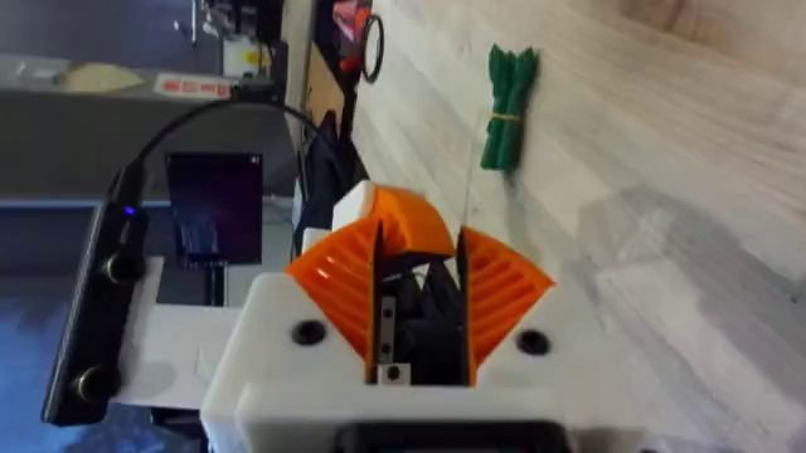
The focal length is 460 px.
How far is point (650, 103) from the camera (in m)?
0.264
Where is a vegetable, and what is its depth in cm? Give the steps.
Position in the image: (506, 102)
Edges: (505, 171), (514, 52)
Apparent size = √((514 − 505)² + (171 − 52)²) = 119 px
True size ≈ 9.4 cm
Depth = focal length × true size ÷ apparent size = 460 × 9.4 ÷ 119 = 36.3 cm
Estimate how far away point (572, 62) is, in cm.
32.3
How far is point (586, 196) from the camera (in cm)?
31.1
